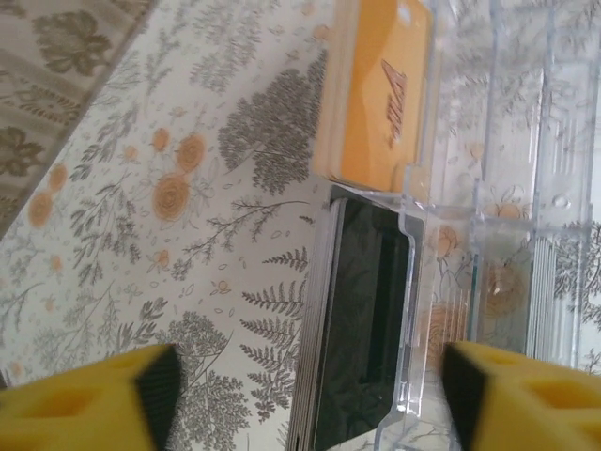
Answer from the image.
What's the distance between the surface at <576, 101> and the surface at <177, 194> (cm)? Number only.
28.3
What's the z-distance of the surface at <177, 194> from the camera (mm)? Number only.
310
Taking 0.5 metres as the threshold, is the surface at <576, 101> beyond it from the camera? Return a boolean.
False
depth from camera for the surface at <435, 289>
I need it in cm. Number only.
21.8
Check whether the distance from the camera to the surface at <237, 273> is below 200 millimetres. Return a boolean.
False
